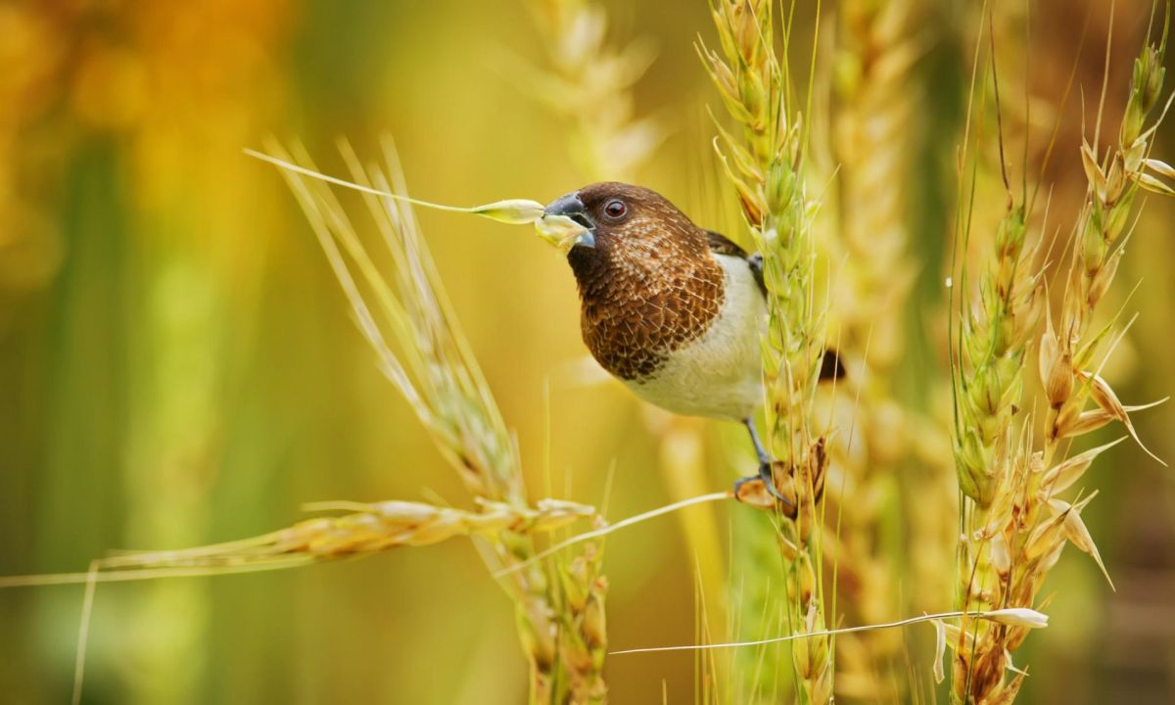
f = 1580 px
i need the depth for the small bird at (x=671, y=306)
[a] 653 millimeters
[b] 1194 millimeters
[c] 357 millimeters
[c]
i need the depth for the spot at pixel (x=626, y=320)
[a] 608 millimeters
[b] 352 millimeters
[b]
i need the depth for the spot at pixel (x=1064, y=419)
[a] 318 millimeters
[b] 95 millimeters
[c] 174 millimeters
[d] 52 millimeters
[a]
